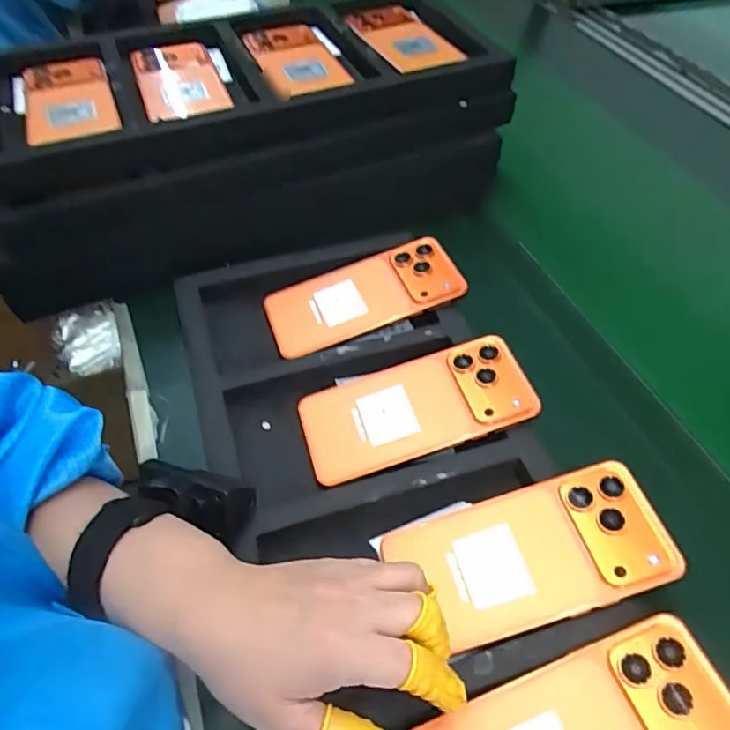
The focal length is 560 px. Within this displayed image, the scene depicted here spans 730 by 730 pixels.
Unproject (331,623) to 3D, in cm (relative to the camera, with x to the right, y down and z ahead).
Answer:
(-1.5, 11.3, 24.5)

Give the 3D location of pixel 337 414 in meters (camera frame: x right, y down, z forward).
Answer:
(-0.020, 0.036, 0.410)

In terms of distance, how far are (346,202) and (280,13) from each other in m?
0.246

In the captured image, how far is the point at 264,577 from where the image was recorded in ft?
0.888

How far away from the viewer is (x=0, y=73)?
0.551 meters

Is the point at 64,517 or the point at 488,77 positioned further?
the point at 488,77

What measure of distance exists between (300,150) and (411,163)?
0.359 ft

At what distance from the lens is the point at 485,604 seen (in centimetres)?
32.2

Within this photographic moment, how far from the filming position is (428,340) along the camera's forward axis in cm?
44.6

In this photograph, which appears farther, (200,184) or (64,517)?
(200,184)

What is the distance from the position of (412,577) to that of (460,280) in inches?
10.40

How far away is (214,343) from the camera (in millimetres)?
462

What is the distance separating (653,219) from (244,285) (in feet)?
2.412

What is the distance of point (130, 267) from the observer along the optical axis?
0.494m

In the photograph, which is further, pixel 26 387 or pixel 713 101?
pixel 713 101

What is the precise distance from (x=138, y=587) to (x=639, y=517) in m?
0.279

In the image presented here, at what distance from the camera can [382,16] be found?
616 millimetres

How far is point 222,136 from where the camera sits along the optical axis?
1.563 ft

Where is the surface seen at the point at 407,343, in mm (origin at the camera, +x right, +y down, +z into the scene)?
(34, -17, 447)

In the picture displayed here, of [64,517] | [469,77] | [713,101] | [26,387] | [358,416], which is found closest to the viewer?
[64,517]

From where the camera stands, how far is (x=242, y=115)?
0.484 metres

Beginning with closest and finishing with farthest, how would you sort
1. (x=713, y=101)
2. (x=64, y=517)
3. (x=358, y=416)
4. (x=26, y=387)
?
(x=64, y=517) < (x=26, y=387) < (x=358, y=416) < (x=713, y=101)

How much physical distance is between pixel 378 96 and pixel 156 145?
20.0cm
